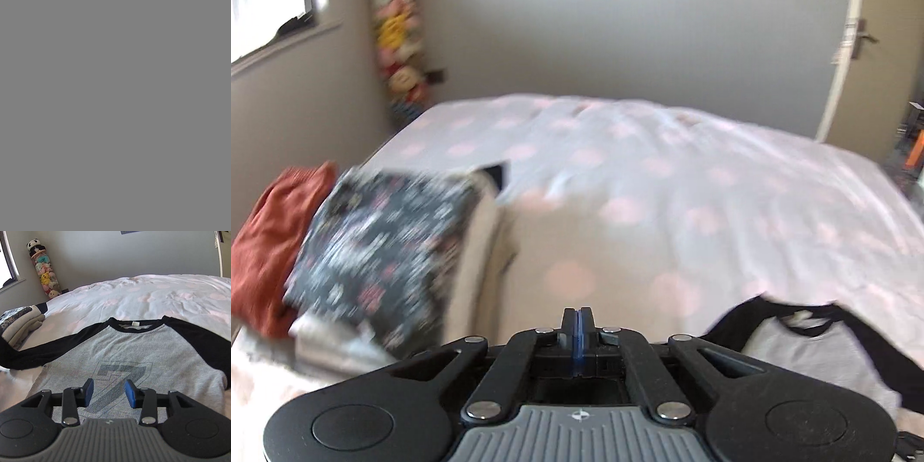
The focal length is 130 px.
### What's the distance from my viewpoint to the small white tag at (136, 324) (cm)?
Approx. 33 centimetres.

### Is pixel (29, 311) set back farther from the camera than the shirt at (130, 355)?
Yes.

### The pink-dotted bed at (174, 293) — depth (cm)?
Approx. 47 centimetres.

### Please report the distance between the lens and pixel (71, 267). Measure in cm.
Approx. 165 centimetres.

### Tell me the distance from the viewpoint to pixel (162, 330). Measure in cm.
Approx. 29 centimetres.

